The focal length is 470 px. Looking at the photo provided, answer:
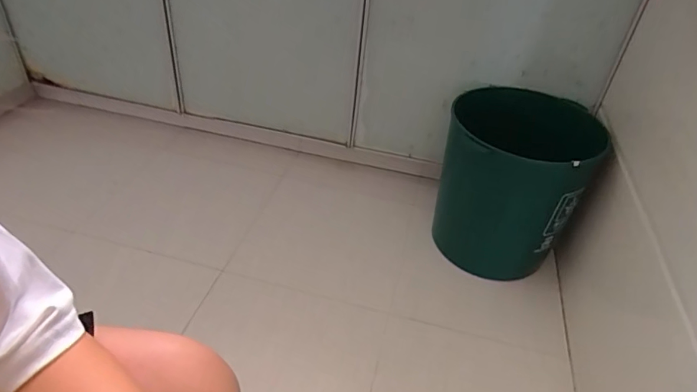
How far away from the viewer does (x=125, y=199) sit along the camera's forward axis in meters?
1.155

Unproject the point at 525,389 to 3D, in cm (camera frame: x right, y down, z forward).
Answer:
(26.5, 28.9, 69.9)

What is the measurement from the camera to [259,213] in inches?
43.56

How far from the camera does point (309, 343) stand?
73.3cm

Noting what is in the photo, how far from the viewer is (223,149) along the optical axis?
113.0 cm

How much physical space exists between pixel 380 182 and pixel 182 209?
0.489 meters

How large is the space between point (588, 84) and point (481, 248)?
0.387 metres

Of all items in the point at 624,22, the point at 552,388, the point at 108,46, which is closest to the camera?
the point at 552,388

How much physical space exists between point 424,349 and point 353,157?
492 millimetres

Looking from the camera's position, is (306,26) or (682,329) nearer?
(682,329)

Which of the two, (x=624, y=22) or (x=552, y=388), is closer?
(x=552, y=388)

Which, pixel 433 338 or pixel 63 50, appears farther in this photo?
pixel 63 50

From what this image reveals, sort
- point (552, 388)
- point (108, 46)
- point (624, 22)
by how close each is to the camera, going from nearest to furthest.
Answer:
1. point (552, 388)
2. point (624, 22)
3. point (108, 46)

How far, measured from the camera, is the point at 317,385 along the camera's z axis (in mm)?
684

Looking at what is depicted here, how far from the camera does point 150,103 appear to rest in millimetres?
1096

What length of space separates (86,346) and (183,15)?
2.761ft

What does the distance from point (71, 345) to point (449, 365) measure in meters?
0.581

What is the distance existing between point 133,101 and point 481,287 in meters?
0.876

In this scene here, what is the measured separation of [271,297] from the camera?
788mm

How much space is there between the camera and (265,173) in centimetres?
110.7

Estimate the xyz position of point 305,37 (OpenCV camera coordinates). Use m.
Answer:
(-0.085, -0.311, 0.919)

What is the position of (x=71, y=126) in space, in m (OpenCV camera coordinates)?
(-0.667, -0.168, 1.127)

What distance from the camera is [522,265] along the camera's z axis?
845mm
